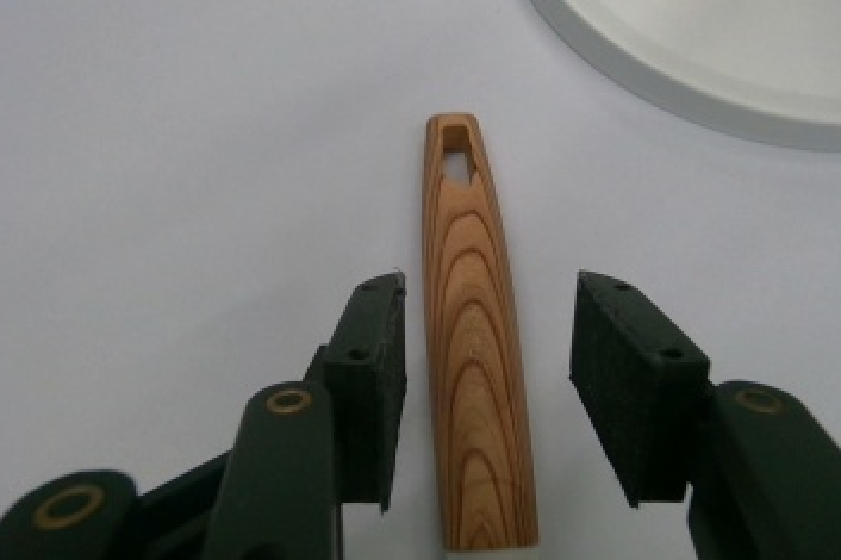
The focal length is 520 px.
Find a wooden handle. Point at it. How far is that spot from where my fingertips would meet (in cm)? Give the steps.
Where the fingertips would meet: at (480, 320), depth ≈ 11.4 cm
Wooden handle: at (475, 377), depth ≈ 12.2 cm
Forward = object depth − fingertip depth = 12.2 − 11.4 = 0.8 cm
Right of the fingertips ≈ 0.0 cm
Down from the fingertips ≈ 1.4 cm
Total distance = √(forward² + right² + down²) = √(0.8² + 0.0² + 1.4²) = 1.6 cm
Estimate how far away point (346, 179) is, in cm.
15.8
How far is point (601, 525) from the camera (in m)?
0.125
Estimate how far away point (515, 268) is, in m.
0.149
